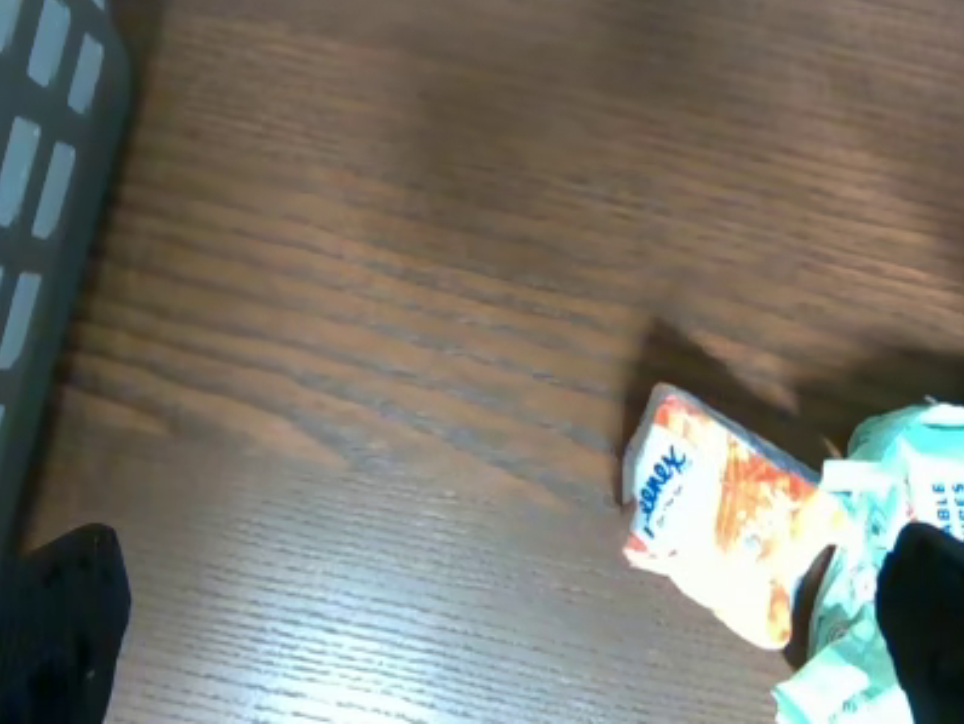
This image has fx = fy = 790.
**whats the distance to the snack at [732, 526] from the gripper fingers
A rough figure will do.**
roughly 0.14m

